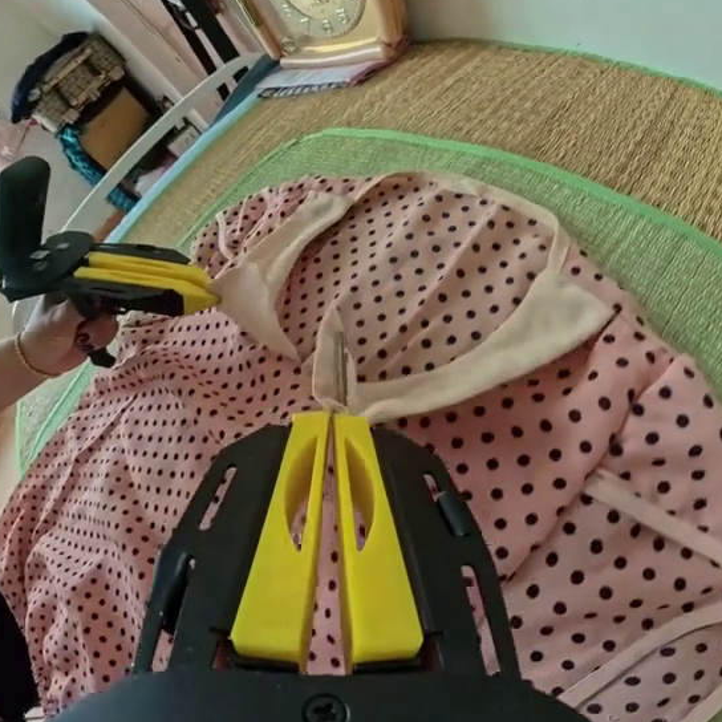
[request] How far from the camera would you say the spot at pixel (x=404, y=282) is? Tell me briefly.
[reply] 275 millimeters from the camera.
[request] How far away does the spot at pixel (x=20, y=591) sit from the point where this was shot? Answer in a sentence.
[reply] It's roughly 270 millimeters from the lens.
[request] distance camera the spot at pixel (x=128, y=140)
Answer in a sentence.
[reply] It's 1671 millimeters away.
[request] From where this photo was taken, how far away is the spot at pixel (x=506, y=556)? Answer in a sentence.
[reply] The depth is 161 millimeters.
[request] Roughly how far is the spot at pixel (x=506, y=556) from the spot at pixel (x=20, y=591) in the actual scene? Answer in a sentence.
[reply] My estimate is 529 millimeters.
